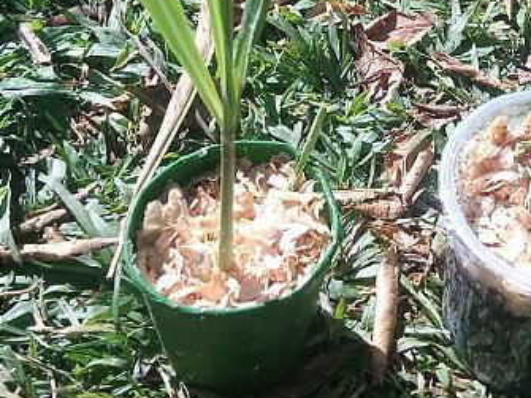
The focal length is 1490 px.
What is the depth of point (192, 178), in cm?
77.3
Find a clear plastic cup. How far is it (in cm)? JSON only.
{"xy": [528, 303], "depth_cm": 71.1}
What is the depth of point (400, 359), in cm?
79.9
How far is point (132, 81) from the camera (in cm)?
91.2
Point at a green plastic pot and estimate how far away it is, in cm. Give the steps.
Location: (229, 329)
Opposite edges: (203, 148), (248, 389)
Apparent size = sqrt((248 - 203)^2 + (389 - 148)^2) = 245 px
Real size ≈ 11.9 cm
Depth = focal length * real size / apparent size = 1490 * 11.9 / 245 = 72.4 cm
